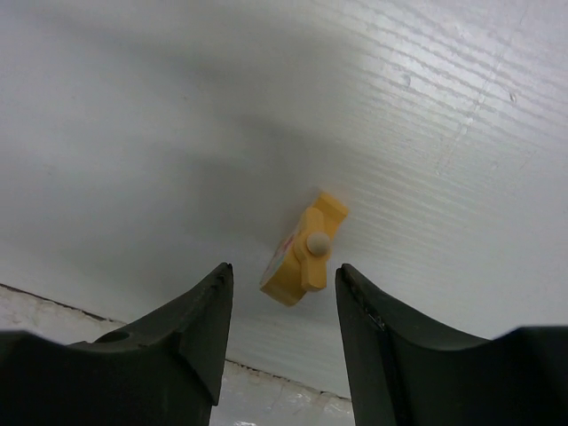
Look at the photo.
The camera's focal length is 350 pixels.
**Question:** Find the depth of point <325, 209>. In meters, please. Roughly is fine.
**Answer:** 0.15m

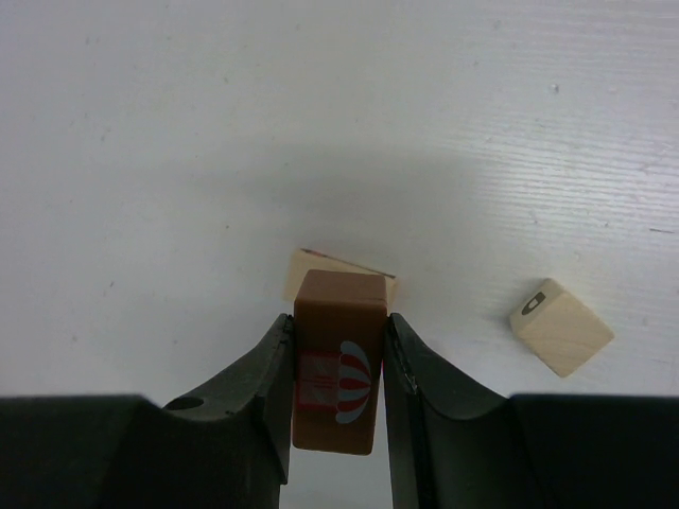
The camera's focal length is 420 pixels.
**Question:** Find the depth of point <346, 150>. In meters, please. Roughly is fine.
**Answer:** 0.22m

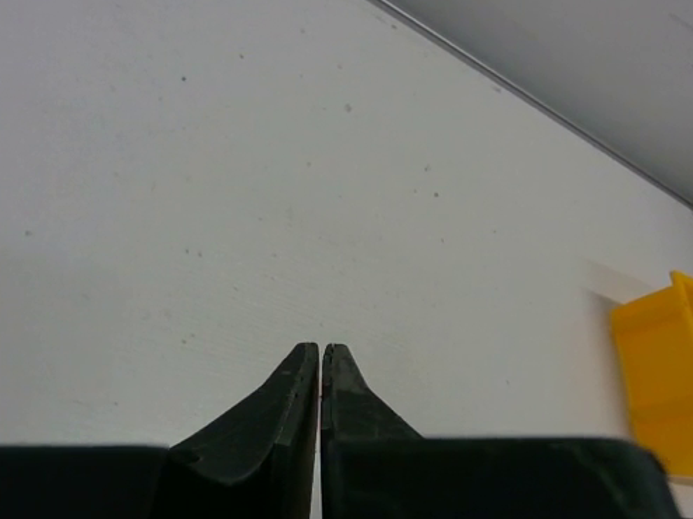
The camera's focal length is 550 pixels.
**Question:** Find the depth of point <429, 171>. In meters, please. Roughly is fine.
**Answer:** 0.49m

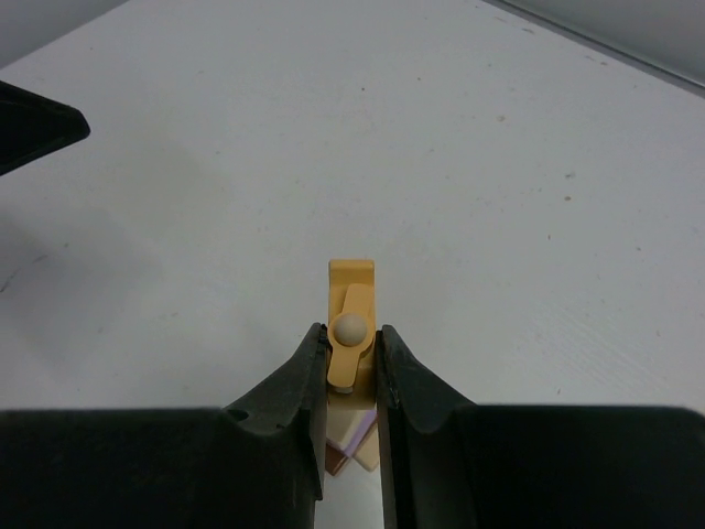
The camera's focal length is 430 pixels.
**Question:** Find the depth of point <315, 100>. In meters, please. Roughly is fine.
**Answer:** 0.43m

